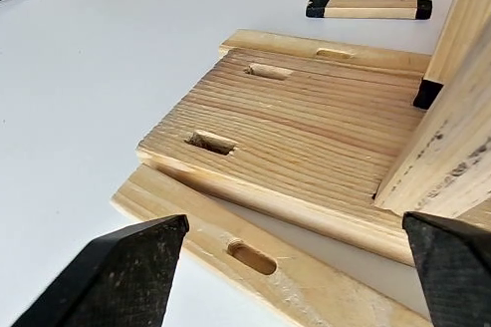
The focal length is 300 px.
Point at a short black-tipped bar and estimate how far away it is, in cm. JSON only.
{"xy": [368, 8], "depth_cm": 29.8}
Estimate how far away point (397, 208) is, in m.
0.150
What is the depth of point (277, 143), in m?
0.194
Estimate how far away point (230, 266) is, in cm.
15.7
